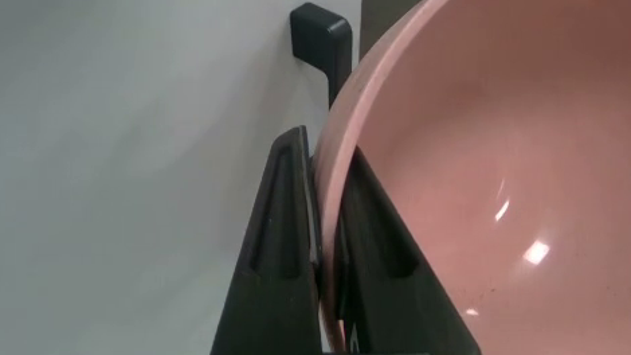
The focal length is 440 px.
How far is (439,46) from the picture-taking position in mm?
133

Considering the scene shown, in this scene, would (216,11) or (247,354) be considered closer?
(247,354)

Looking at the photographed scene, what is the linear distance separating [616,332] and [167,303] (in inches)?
7.18

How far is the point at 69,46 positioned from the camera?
11.4 cm

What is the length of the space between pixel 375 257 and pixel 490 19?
3.42 inches

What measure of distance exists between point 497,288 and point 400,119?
7.3 centimetres

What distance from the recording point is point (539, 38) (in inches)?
5.53

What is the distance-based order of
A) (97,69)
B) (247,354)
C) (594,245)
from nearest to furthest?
(247,354) → (97,69) → (594,245)

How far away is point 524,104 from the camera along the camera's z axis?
15.9 centimetres

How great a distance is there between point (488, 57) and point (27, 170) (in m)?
0.143

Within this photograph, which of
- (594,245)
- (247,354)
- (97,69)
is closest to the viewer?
(247,354)

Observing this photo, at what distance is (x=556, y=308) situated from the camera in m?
0.162

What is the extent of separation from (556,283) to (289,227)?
0.123 meters

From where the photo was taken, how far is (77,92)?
0.401 feet

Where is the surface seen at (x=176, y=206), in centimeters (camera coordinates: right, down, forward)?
(-5.8, 1.2, 18.2)

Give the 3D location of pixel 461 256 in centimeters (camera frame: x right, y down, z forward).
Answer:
(5.2, 2.8, 16.4)

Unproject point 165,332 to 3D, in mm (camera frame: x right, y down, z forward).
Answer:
(-78, 80, 227)

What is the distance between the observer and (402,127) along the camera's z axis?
0.146 m

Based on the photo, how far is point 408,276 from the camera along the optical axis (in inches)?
3.04

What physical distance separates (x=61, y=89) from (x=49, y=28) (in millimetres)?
17

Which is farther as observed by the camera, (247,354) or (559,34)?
(559,34)

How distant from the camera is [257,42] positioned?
0.168 m

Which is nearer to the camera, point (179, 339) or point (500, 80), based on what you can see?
point (500, 80)
